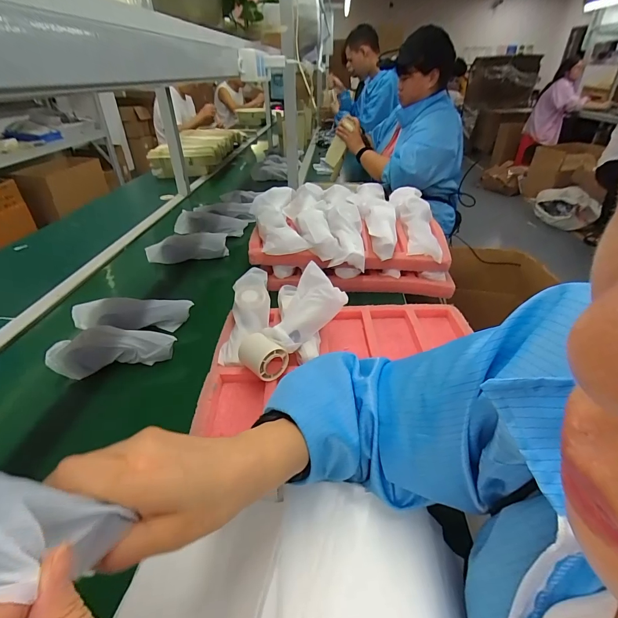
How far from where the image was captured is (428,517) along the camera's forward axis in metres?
0.35

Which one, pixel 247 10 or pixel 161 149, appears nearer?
pixel 247 10

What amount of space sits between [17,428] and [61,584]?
6.108ft

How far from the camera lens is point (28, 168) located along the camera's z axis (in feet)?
6.72

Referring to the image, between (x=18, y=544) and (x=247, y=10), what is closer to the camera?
(x=18, y=544)

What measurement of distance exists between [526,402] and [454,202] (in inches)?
53.23

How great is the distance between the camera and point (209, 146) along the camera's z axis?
1.47 metres

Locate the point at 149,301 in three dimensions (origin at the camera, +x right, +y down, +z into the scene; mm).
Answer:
(-295, -13, 638)

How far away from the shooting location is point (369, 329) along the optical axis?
616 mm

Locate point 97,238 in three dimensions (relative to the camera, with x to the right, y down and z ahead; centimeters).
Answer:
(-65.9, -22.0, 107.7)

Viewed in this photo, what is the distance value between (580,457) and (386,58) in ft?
4.53

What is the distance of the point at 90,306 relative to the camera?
2.005ft

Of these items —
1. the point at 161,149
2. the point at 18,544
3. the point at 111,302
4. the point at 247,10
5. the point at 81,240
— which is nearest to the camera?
the point at 18,544

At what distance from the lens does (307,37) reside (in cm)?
114.7

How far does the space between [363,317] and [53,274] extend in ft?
2.90

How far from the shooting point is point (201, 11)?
72.9 cm

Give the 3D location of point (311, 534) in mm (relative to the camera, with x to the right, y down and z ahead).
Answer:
(2, 212, 325)

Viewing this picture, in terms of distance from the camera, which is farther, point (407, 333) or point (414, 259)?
point (414, 259)

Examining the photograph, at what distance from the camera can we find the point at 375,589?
0.980 feet

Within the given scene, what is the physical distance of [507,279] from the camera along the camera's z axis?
1.32m

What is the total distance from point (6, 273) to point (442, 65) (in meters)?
1.43

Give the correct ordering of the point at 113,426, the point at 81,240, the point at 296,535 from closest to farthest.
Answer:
the point at 296,535 → the point at 113,426 → the point at 81,240

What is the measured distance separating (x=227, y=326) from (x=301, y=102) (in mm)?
1882
